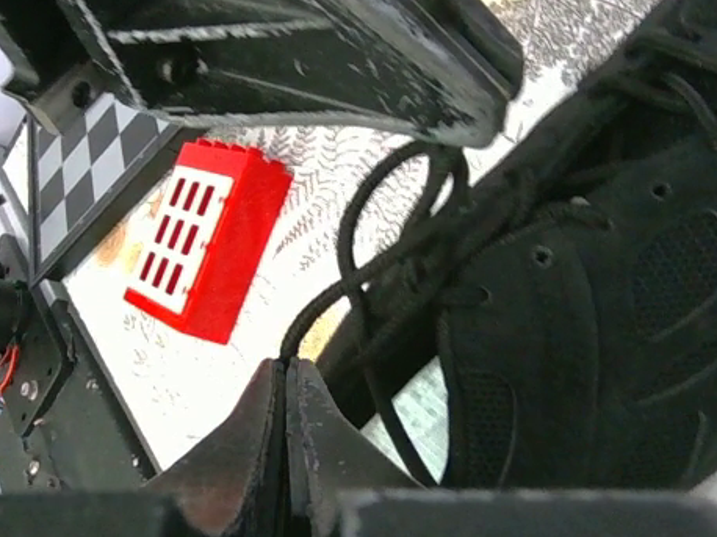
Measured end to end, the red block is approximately 3.8 inches.
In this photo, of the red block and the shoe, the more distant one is the red block.
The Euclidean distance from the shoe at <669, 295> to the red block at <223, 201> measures 9.1 inches.
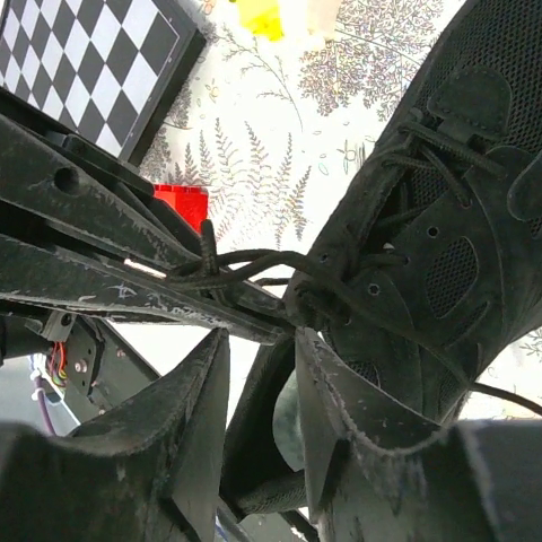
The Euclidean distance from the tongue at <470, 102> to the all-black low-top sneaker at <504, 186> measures 1.3 inches.
